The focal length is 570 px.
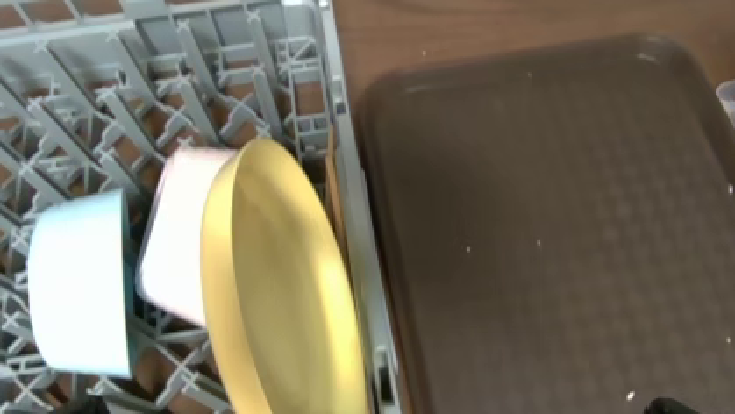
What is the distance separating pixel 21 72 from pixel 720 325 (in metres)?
0.601

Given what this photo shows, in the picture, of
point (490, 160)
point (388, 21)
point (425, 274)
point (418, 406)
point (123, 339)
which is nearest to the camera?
point (123, 339)

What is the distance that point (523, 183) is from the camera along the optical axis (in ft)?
1.509

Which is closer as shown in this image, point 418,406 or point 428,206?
point 418,406

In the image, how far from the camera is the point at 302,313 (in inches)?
12.87

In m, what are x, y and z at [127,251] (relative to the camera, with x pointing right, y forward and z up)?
(-0.138, 0.325, -0.026)

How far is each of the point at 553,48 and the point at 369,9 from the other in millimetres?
176

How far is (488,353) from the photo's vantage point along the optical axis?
400 mm

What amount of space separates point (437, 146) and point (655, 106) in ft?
0.631

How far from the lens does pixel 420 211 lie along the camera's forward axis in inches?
17.75

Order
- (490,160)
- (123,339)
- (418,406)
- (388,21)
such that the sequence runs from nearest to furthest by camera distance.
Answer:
(123,339)
(418,406)
(490,160)
(388,21)

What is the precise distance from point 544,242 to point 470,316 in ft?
0.274

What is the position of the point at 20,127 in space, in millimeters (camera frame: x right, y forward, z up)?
(-295, 484, 68)

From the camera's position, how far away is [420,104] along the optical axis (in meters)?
0.497

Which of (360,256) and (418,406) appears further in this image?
(418,406)

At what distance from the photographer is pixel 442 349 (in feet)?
1.317

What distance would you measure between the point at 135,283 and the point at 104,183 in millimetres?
145

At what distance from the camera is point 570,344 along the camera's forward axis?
1.314 ft

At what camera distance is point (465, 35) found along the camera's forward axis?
0.537 metres

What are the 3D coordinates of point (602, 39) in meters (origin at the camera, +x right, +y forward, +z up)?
(0.210, 0.512, 0.149)

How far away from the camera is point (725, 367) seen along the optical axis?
15.33 inches

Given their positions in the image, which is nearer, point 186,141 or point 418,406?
point 418,406

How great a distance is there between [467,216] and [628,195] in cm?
13.1
